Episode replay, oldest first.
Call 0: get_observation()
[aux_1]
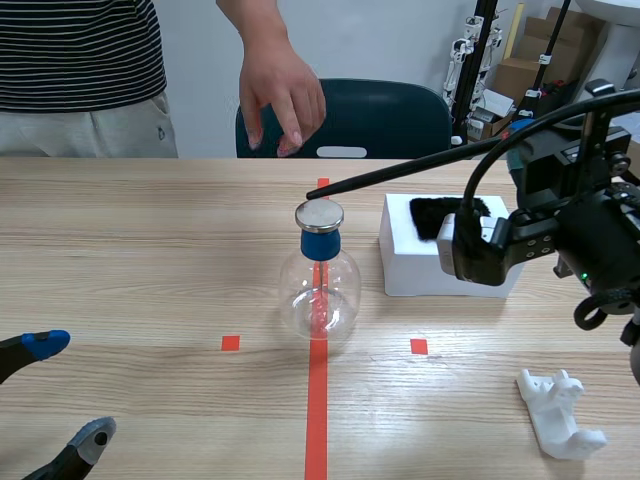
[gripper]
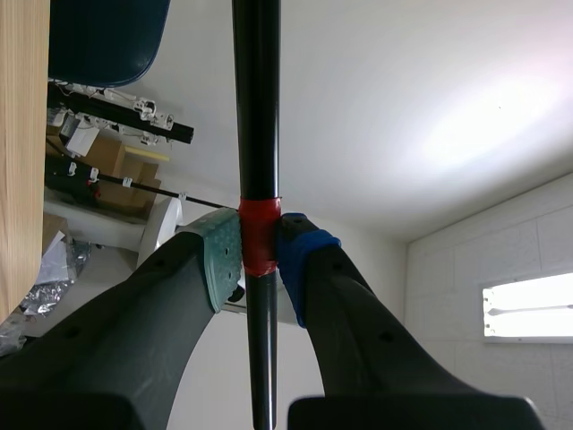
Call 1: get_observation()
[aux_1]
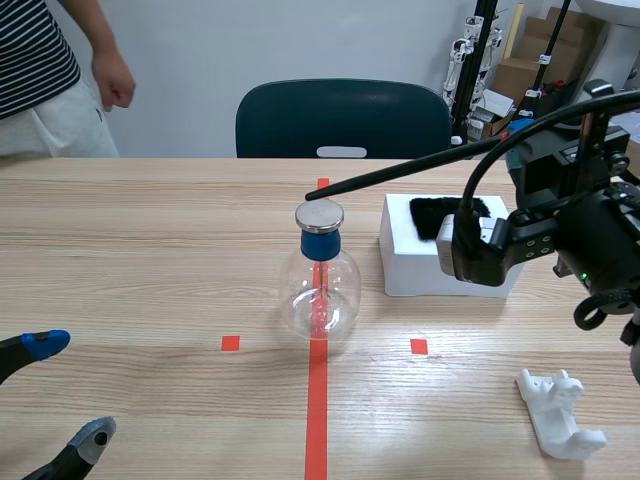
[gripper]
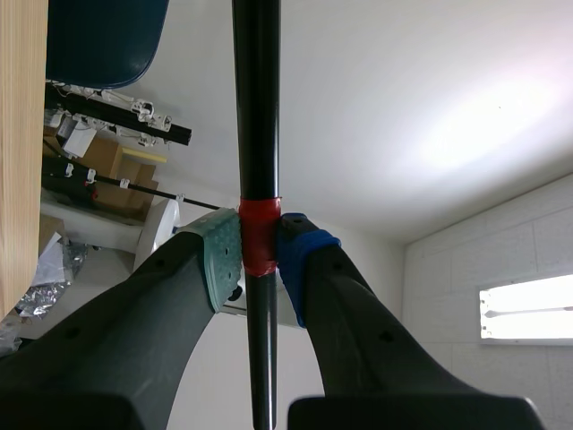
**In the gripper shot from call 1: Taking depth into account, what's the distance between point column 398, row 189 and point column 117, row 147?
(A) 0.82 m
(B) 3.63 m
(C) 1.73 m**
(C)

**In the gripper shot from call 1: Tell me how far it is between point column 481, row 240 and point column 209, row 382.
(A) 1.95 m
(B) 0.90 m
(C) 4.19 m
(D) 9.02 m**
(A)

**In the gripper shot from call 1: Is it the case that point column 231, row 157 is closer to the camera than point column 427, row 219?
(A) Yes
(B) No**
(A)

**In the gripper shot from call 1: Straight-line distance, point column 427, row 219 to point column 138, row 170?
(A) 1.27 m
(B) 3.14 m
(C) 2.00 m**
(C)

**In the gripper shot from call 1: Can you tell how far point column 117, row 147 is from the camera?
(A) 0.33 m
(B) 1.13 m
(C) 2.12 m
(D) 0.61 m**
(C)

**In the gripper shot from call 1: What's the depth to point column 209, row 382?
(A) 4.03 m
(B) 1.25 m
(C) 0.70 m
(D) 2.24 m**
(D)

